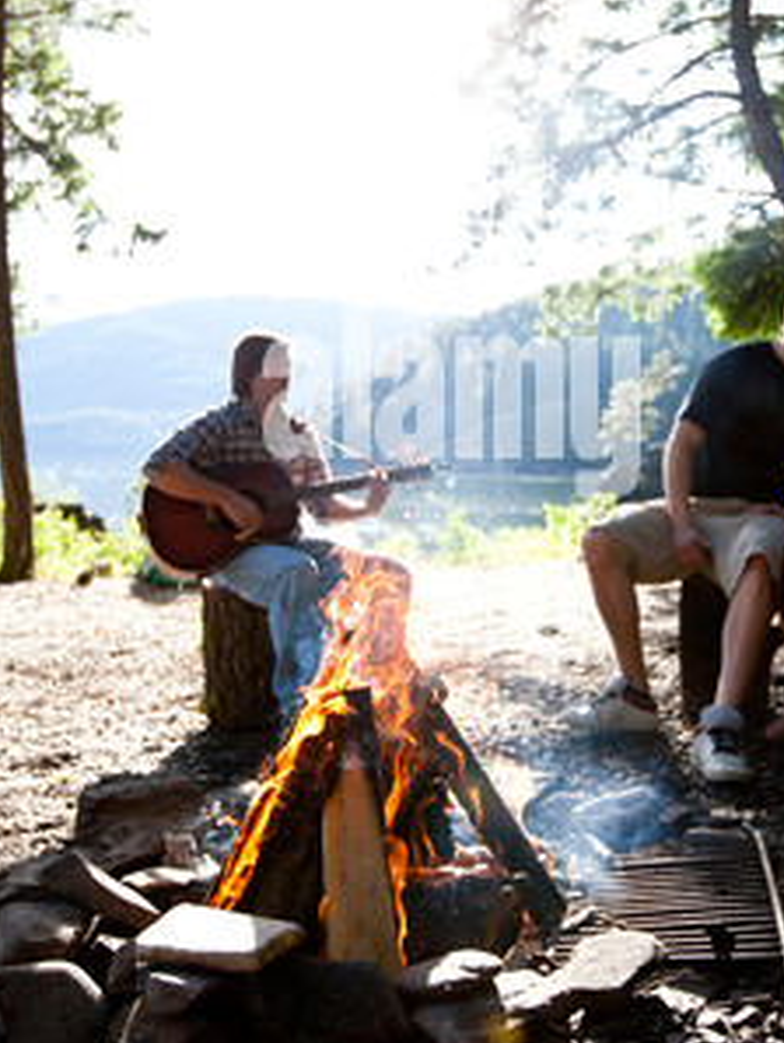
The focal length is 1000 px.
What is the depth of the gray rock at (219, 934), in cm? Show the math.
Opposite edges: (140, 932), (293, 948)
Actual span ≈ 33.9 cm
Span in the image = √((293 − 140)² + (948 − 932)²) = 154 px
Distance from the camera = focal length × actual span ÷ span in the image = 1000 × 33.9 ÷ 154 = 220.1 cm
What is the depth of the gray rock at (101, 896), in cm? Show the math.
Opposite edges: (46, 862), (147, 928)
Actual span ≈ 31.7 cm
Span in the image = √((147 − 46)² + (928 − 862)²) = 121 px
Distance from the camera = focal length × actual span ÷ span in the image = 1000 × 31.7 ÷ 121 = 262.0 cm
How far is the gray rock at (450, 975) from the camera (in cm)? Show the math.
Opposite edges: (397, 988), (502, 962)
Actual span ≈ 25.1 cm
Span in the image = √((502 − 397)² + (988 − 962)²) = 108 px
Distance from the camera = focal length × actual span ÷ span in the image = 1000 × 25.1 ÷ 108 = 232.4 cm
